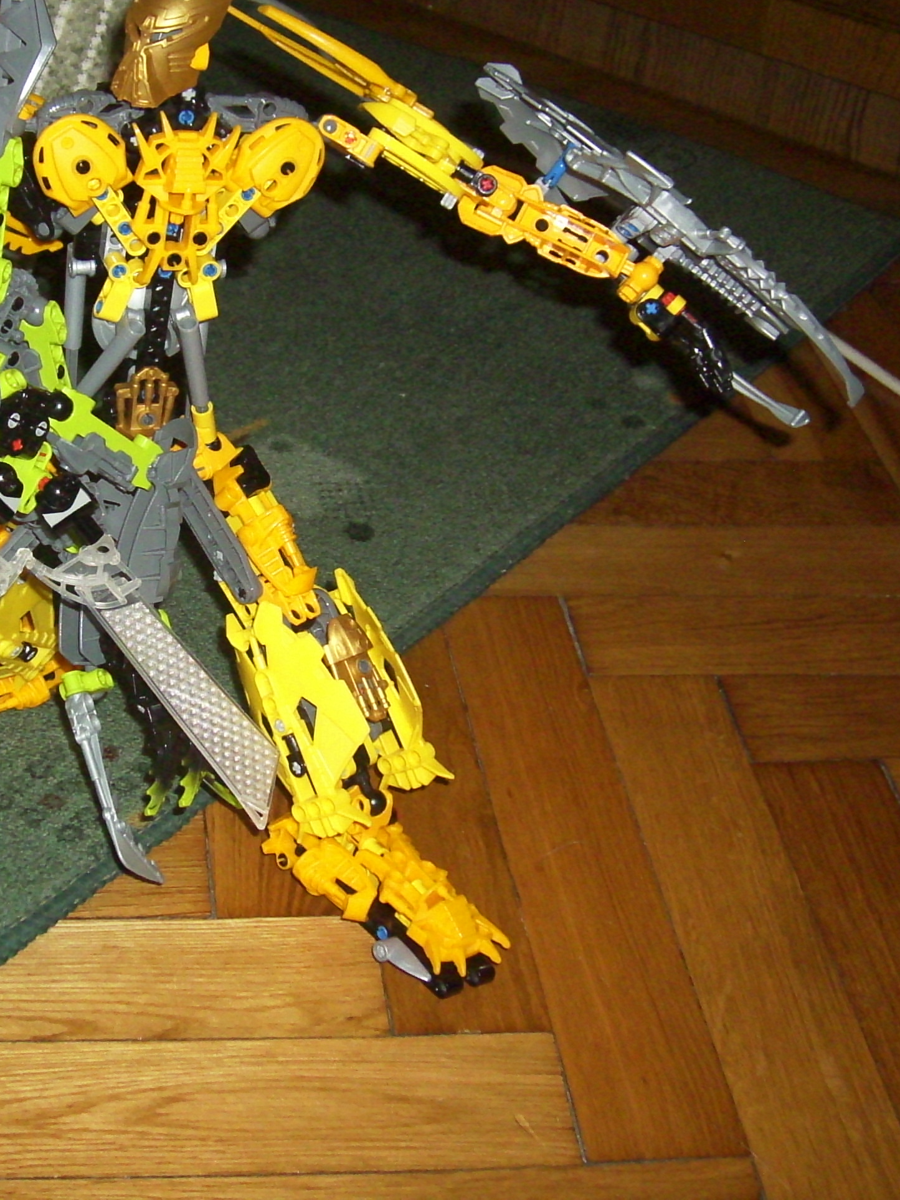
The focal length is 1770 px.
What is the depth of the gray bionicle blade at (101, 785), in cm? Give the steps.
Edge pixels: (78, 670), (137, 877)
Real size ≈ 8.6 cm
Size in pixels = √((137 − 78)² + (877 − 670)²) = 215 px
Depth = focal length × real size ÷ size in pixels = 1770 × 8.6 ÷ 215 = 70.8 cm
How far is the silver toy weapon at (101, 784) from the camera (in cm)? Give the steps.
Edge pixels: (81, 671), (134, 875)
Real size ≈ 8.4 cm
Size in pixels = √((134 − 81)² + (875 − 671)²) = 211 px
Depth = focal length × real size ÷ size in pixels = 1770 × 8.4 ÷ 211 = 70.5 cm
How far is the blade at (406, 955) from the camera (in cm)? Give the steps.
Edge pixels: (371, 946), (432, 974)
Real size ≈ 2.6 cm
Size in pixels = √((432 − 371)² + (974 − 946)²) = 67 px
Depth = focal length × real size ÷ size in pixels = 1770 × 2.6 ÷ 67 = 68.7 cm
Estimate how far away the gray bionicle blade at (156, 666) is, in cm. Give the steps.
Edge pixels: (36, 561), (266, 825)
Real size ≈ 13.1 cm
Size in pixels = √((266 − 36)² + (825 − 561)²) = 350 px
Depth = focal length × real size ÷ size in pixels = 1770 × 13.1 ÷ 350 = 66.2 cm
